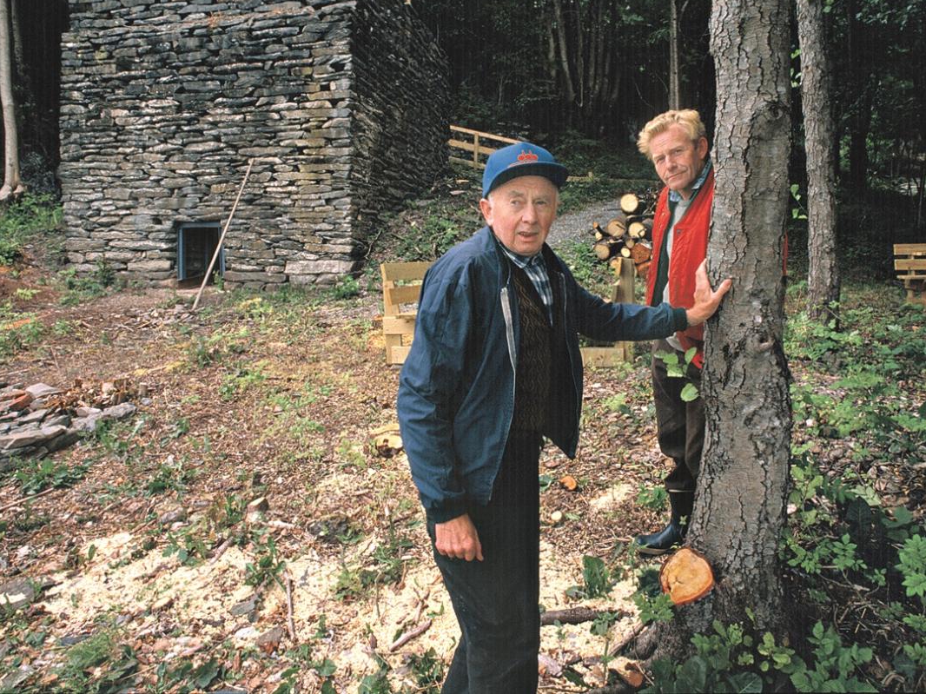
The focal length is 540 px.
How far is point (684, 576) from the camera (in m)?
2.039
